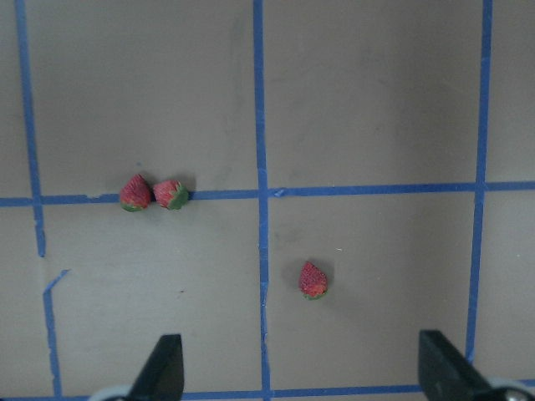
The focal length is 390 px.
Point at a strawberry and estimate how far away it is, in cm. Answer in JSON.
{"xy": [313, 279], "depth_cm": 40.9}
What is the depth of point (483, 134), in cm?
41.3
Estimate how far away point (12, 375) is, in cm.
44.6
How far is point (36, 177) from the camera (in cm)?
41.3
